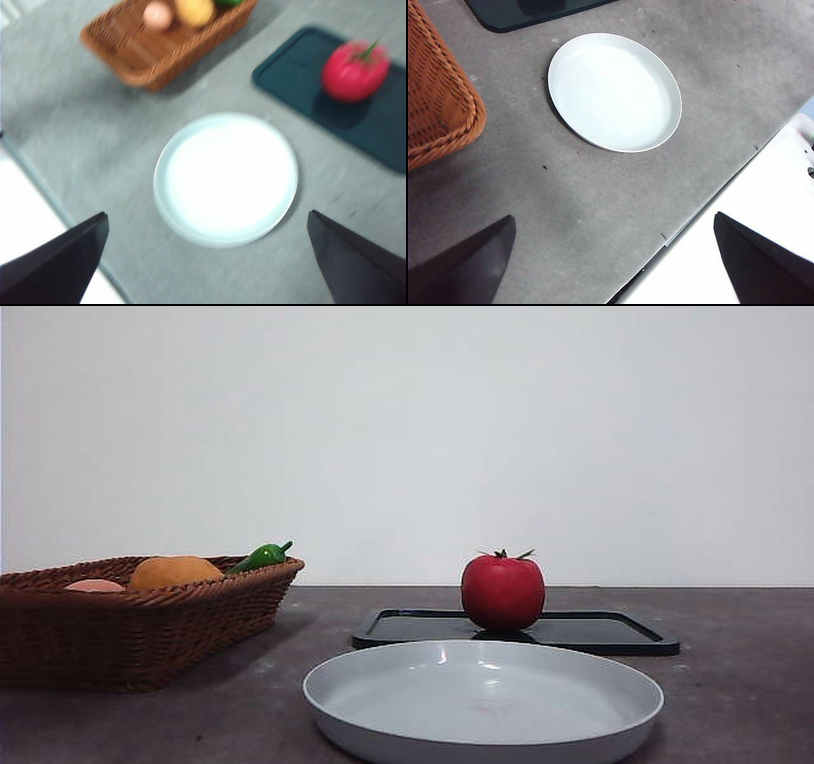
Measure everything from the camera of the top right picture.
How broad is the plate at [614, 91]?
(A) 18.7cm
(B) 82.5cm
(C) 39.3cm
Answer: A
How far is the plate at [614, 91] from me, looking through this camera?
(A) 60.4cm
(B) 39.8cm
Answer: B
